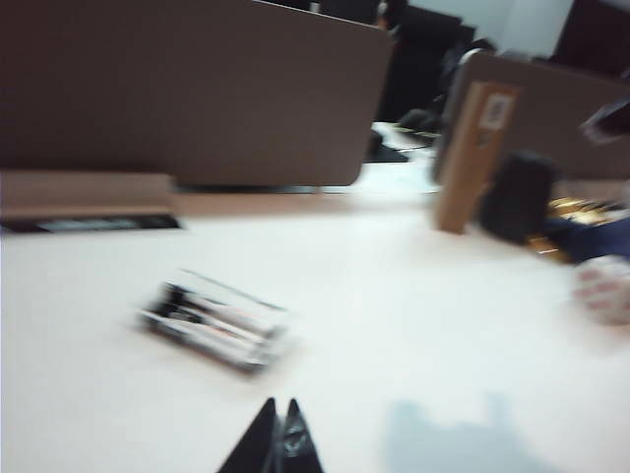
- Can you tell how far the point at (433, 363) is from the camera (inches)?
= 21.1
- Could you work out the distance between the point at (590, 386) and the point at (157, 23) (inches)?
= 30.1
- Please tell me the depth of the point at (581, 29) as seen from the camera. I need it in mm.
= 1393
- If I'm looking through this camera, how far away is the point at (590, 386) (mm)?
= 550
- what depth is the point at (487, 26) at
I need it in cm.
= 454.0
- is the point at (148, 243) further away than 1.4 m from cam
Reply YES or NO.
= NO
